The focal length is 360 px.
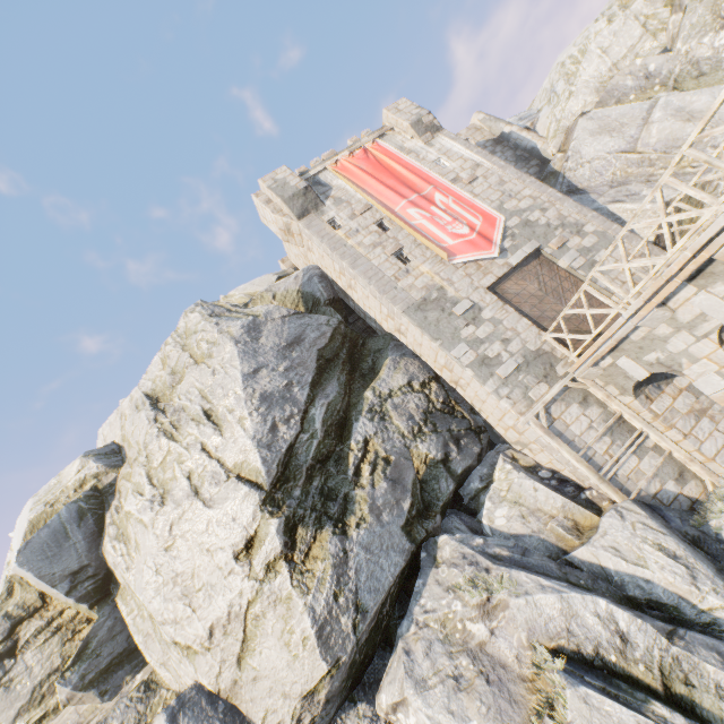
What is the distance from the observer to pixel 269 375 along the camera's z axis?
12219 millimetres

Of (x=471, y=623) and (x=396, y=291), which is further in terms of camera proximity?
(x=396, y=291)

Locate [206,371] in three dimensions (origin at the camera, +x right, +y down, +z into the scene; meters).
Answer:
(-5.65, 0.35, 13.15)

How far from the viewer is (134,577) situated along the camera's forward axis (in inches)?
442

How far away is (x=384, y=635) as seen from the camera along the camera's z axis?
939 cm

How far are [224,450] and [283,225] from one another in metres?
10.3

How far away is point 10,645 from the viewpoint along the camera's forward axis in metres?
12.8

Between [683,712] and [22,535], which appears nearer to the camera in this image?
[683,712]

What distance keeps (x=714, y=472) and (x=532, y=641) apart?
7.10 m

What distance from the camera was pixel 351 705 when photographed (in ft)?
27.8

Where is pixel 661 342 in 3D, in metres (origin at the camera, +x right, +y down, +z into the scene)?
(7.17, -0.47, 8.67)

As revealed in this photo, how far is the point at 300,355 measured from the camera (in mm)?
13156

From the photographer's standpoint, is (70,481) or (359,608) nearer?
(359,608)

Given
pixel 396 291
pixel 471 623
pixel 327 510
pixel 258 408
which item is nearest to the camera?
pixel 471 623

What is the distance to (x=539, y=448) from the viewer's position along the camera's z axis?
11.3 m

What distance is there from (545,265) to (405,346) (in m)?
6.17

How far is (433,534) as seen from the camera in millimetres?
10414

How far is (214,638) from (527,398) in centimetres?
1103

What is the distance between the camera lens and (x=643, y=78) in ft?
58.6

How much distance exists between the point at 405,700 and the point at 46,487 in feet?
51.4

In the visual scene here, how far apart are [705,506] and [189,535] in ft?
45.1

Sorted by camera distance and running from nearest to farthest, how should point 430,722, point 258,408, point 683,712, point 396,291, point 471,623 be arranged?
point 683,712
point 430,722
point 471,623
point 258,408
point 396,291

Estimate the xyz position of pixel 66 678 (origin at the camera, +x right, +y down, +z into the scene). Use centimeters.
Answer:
(-913, 976, 1117)
